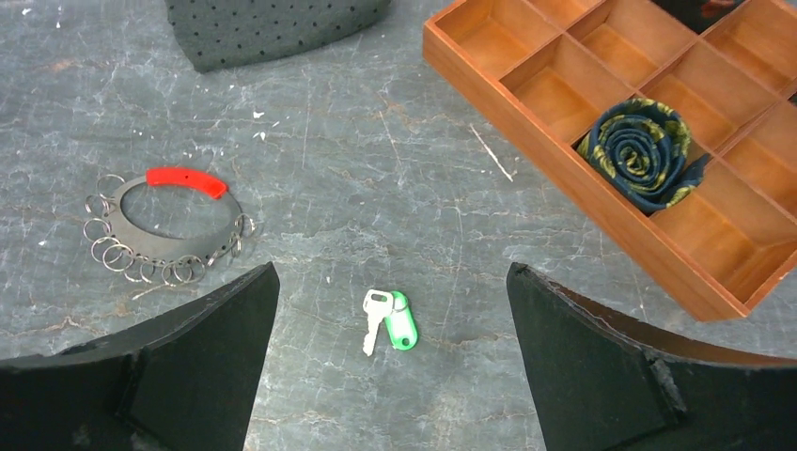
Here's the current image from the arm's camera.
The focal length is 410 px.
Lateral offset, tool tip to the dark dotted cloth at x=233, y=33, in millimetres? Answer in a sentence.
Relative to the jaws, the side-to-side position of the dark dotted cloth at x=233, y=33 is 164 mm left.
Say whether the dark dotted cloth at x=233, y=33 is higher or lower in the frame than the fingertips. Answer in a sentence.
In the frame, the dark dotted cloth at x=233, y=33 appears higher than the fingertips.
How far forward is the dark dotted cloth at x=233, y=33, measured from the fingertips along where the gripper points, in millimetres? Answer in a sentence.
The dark dotted cloth at x=233, y=33 lies ahead of the gripper tips, along the gripper axis, by 330 mm.
